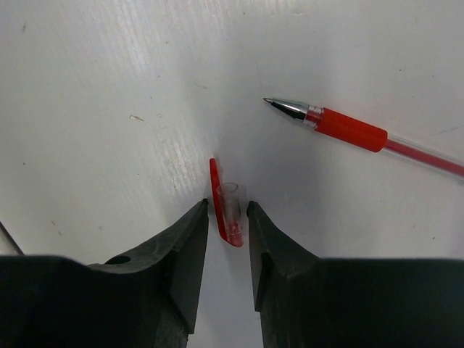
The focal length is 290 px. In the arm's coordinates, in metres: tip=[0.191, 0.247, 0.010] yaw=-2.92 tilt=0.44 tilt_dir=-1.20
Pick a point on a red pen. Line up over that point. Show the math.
Red pen: pixel (326, 121)
Where the gripper would land: (227, 208)
Error right in the picture ≈ 0.044 m
Error up in the picture ≈ 0.049 m
Picture right, in the arm's axes = (cos(yaw), sin(yaw)) = (cos(-2.92), sin(-2.92)) = (-0.976, -0.220)
Picture up, in the arm's axes = (-sin(yaw), cos(yaw)) = (0.220, -0.976)
Move = error right * picture right + error up * picture up = 0.044 * (-0.976, -0.220) + 0.049 * (0.220, -0.976) = (-0.032, -0.058) m
Goal = tip + move = (0.191, 0.247) + (-0.032, -0.058) = (0.159, 0.189) m
Length of the move = sqrt((-0.032)^2 + (-0.058)^2) = 0.066 m
Lined up before moving (within 0.02 m)? 0.066 >= 0.02, so no
